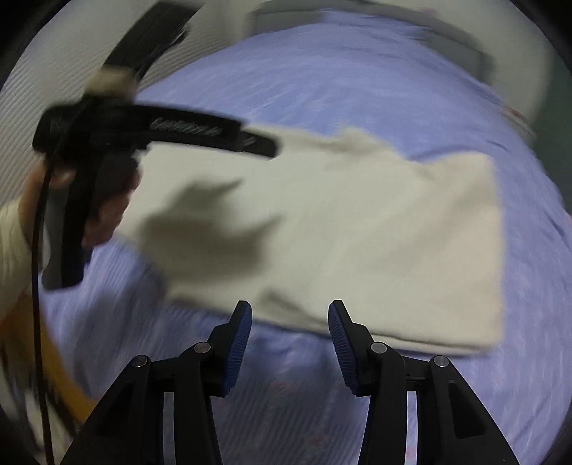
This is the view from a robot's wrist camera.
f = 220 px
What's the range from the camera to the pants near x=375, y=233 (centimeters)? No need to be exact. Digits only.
24

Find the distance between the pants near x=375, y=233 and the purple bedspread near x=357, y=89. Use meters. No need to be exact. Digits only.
0.39

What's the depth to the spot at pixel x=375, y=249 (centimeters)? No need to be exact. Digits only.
23

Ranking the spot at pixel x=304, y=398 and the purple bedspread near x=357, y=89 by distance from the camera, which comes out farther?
purple bedspread near x=357, y=89

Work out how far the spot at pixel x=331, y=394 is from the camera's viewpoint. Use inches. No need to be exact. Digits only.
6

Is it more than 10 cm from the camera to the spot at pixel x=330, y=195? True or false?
true

